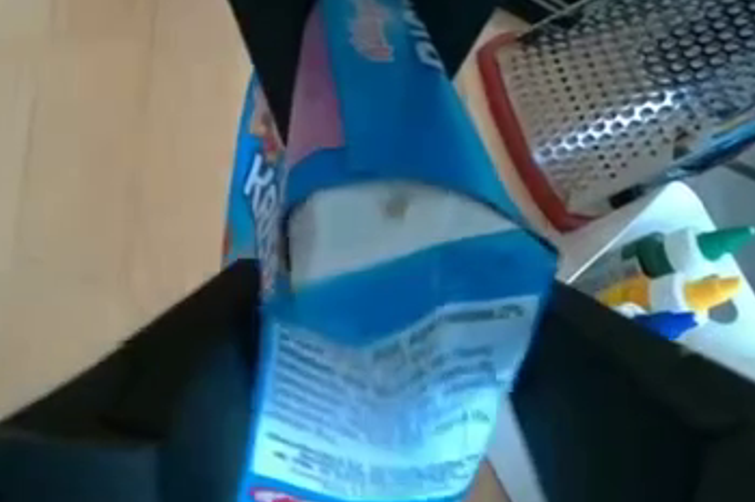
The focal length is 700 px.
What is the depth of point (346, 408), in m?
0.089
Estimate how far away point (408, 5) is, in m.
0.108
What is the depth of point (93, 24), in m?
0.315
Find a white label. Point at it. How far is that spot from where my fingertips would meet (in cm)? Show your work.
Where the fingertips would meet: at (388, 292), depth ≈ 10.9 cm
White label: at (378, 410), depth ≈ 9.0 cm
Forward = object depth − fingertip depth = 9.0 − 10.9 = -1.9 cm
Right of the fingertips ≈ -0.3 cm
Down from the fingertips ≈ 1.2 cm
Straight-line distance = √(forward² + right² + down²) = √((-1.9)² + (-0.3)² + 1.2²) = 2.3 cm
